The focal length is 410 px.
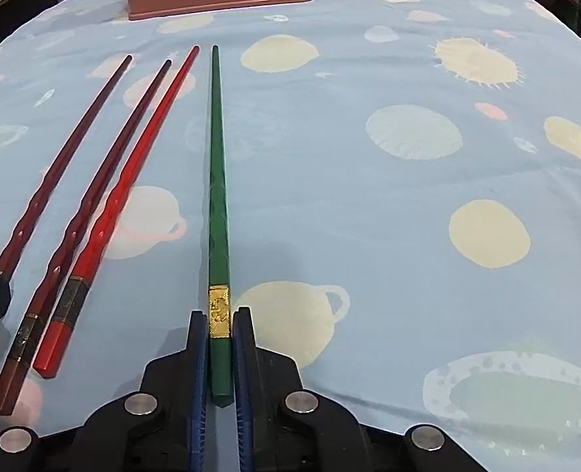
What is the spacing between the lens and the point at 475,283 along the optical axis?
5.39 inches

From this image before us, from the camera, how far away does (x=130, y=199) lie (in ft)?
0.563

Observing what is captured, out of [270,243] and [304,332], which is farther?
[270,243]

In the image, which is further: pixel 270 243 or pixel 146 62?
pixel 146 62

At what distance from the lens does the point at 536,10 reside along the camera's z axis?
1.136 ft

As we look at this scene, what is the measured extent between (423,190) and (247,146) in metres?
0.085

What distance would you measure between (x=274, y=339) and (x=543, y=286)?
104mm

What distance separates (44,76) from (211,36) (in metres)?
0.145

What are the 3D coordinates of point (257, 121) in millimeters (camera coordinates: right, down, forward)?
(-16, -59, 205)

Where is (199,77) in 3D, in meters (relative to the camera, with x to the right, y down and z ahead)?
(-0.056, -0.102, 0.242)

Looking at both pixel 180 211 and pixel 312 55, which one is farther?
pixel 312 55

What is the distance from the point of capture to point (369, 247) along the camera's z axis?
15.1 centimetres

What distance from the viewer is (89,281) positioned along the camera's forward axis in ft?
0.465

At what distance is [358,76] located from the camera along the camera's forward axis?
0.232m

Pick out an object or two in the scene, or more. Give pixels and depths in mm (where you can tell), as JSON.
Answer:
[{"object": "gold band", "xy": [220, 312]}, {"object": "blue planet-print tablecloth", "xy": [450, 191], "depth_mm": 167}]

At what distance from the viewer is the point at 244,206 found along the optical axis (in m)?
0.166

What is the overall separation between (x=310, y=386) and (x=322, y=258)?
1.92 inches

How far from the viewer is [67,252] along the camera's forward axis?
0.150 m
